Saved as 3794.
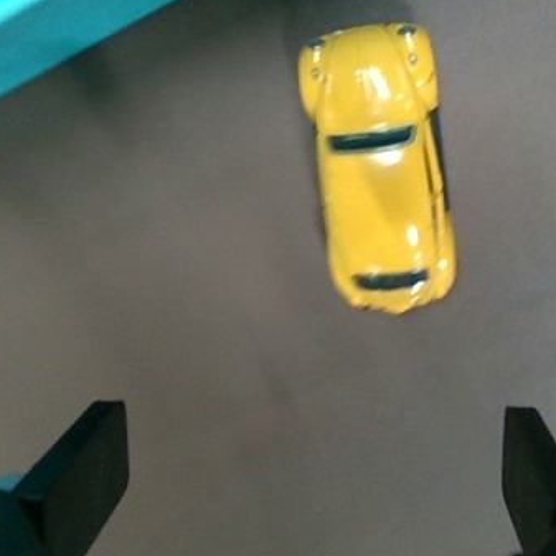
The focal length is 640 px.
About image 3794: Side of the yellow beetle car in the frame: right.
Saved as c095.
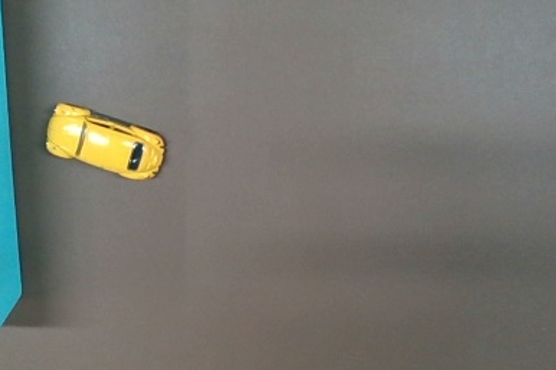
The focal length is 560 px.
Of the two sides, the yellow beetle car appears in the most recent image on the left.
